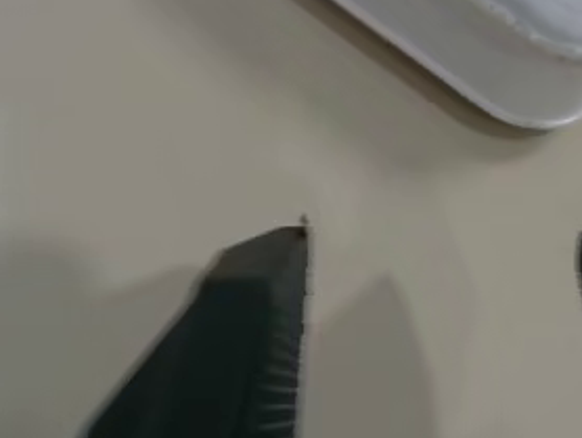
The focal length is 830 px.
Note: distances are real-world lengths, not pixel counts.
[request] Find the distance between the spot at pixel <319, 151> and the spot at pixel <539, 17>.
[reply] 4.5 cm
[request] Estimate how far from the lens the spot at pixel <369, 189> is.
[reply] 14.6 cm
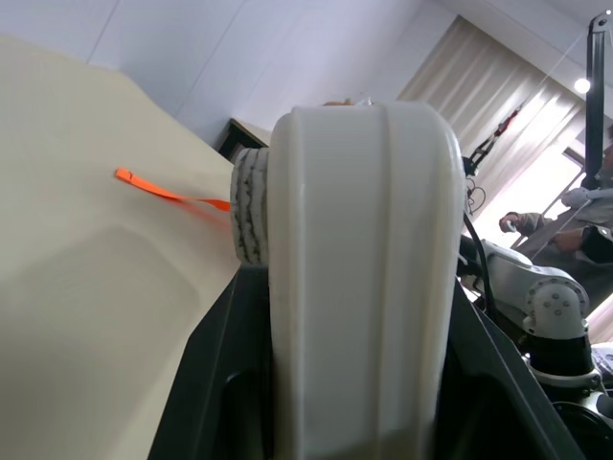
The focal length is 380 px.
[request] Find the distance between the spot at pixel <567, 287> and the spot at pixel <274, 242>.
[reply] 38.4 cm
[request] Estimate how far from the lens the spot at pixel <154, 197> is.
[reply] 51.1 cm
